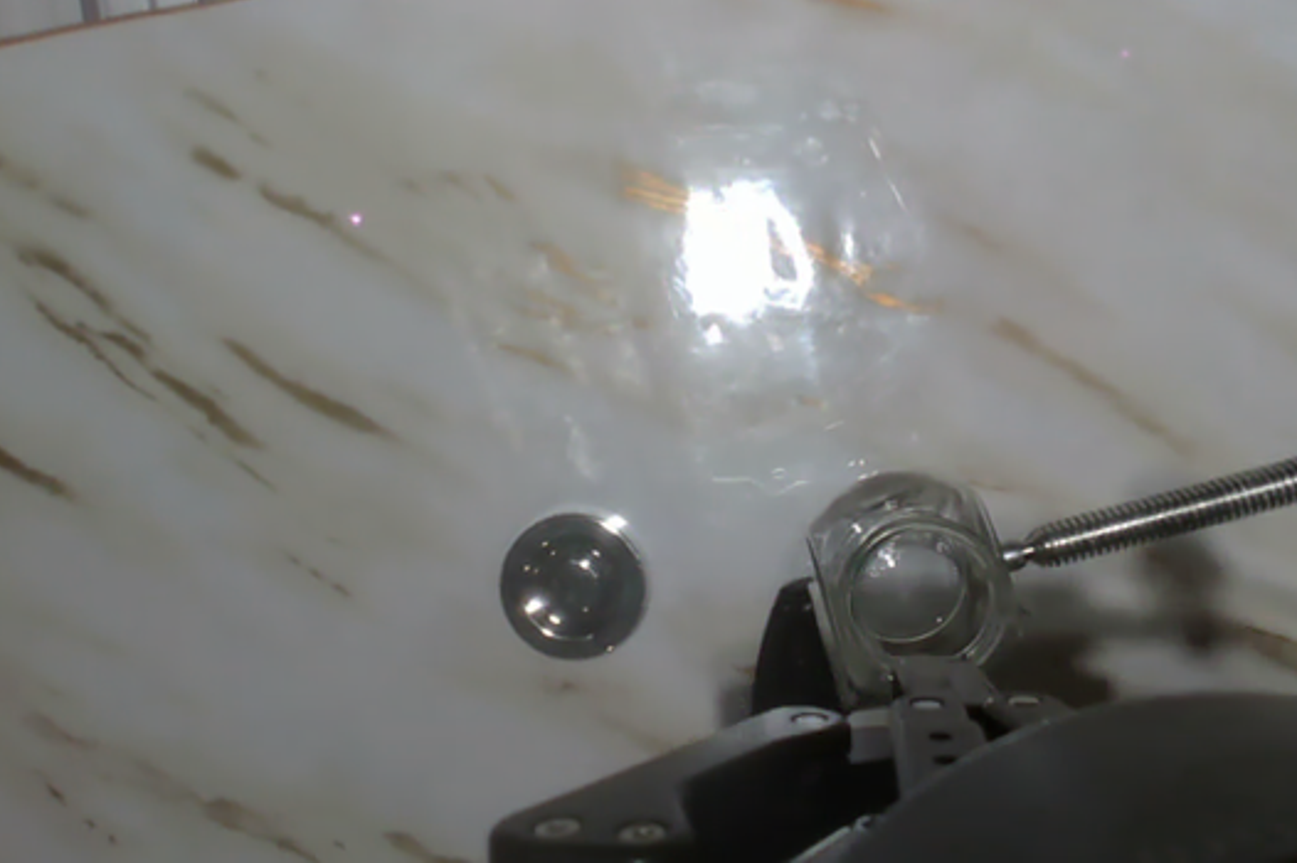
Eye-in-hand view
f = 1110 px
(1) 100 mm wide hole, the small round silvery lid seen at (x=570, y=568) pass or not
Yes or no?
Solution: Yes
